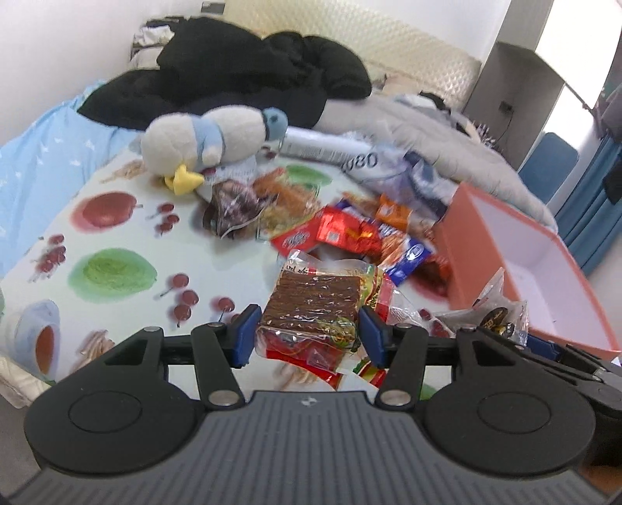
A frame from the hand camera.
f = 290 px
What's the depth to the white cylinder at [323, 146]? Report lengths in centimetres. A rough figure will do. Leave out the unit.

57

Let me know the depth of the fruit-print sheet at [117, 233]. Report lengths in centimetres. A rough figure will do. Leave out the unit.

31

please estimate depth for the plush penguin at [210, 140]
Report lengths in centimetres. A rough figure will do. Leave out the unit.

38

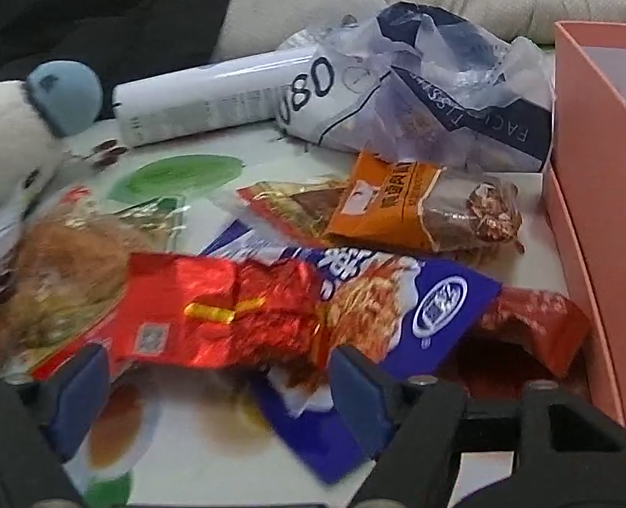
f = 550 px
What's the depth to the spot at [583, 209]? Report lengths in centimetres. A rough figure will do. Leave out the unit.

26

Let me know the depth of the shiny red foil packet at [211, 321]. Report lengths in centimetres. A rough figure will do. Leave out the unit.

24

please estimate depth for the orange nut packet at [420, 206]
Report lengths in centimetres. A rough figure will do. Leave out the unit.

29

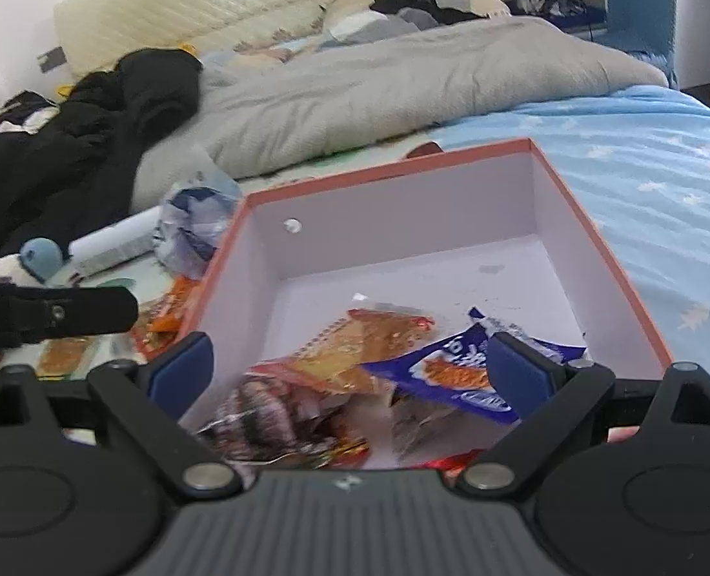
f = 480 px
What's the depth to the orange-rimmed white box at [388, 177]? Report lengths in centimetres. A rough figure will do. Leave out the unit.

46

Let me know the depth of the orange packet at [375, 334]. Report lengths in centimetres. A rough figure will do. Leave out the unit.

42

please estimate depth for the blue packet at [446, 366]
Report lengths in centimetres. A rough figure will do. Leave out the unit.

32

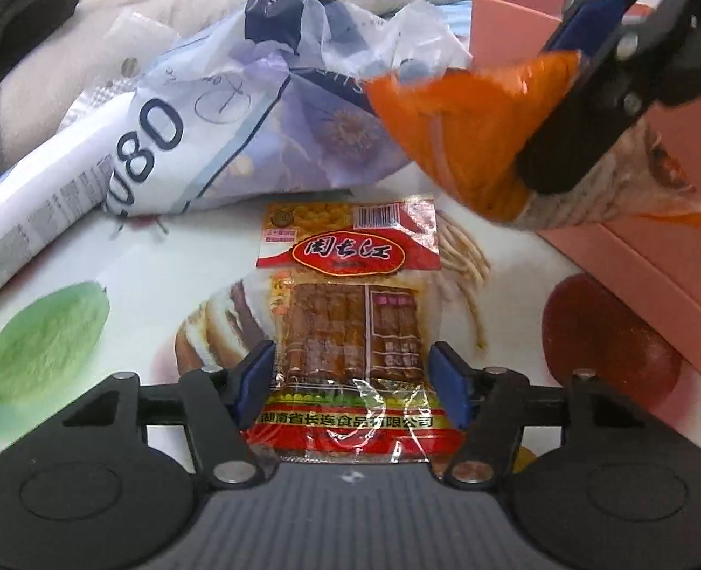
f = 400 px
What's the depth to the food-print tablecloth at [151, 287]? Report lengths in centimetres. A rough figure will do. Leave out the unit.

19

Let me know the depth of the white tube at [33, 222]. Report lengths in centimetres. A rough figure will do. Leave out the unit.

18

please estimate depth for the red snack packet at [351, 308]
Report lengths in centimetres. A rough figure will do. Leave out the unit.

17

